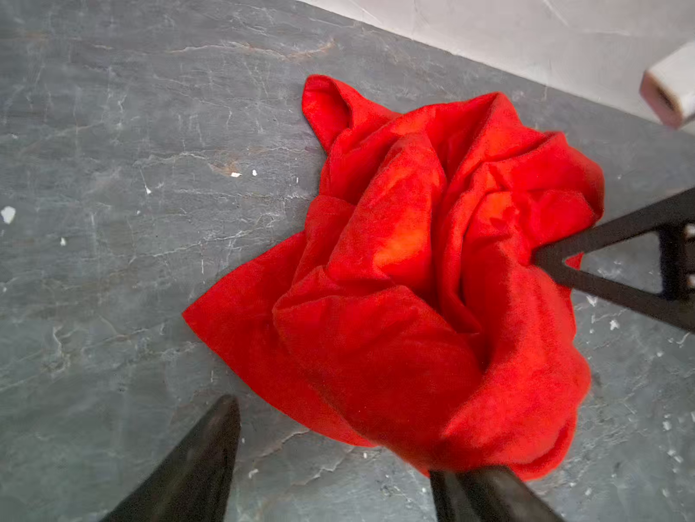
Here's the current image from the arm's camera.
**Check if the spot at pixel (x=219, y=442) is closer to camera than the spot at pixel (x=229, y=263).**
yes

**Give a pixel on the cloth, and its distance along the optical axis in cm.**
(x=434, y=271), 15.2 cm

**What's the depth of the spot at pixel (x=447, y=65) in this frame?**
38.6 cm

